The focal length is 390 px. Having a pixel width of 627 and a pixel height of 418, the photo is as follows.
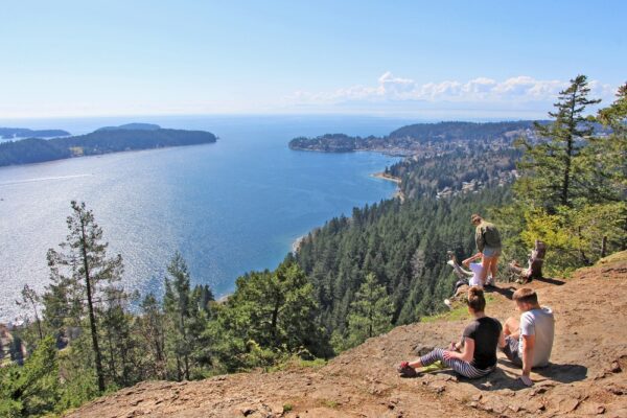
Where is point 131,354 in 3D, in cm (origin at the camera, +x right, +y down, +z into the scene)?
(-1649, 1318, 3497)

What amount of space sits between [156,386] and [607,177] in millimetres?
22332

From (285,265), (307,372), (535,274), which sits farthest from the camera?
(285,265)

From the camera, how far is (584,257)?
1877cm

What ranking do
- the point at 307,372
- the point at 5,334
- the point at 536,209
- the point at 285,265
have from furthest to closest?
the point at 5,334, the point at 285,265, the point at 536,209, the point at 307,372

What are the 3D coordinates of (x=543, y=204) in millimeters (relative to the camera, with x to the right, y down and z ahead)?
(13584, -277, 22797)

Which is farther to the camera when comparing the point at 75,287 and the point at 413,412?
the point at 75,287

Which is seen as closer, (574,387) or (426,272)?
(574,387)

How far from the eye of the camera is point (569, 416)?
5.79 meters

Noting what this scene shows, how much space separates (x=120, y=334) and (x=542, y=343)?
30745mm

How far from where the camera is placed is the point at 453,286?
196 ft

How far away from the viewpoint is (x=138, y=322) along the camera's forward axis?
40.5 meters

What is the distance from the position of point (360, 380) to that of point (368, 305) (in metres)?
28.3

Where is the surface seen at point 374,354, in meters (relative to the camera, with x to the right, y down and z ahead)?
(1.57, 3.75, 9.95)

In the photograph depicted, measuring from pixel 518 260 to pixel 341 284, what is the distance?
51.0 meters

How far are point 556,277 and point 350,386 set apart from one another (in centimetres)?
981

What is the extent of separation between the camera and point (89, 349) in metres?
27.5

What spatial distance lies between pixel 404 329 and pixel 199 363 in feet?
90.6

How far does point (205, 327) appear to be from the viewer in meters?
34.1

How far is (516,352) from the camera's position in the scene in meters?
7.70

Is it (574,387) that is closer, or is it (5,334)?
(574,387)

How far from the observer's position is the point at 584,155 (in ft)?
66.2

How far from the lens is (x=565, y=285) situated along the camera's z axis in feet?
41.1
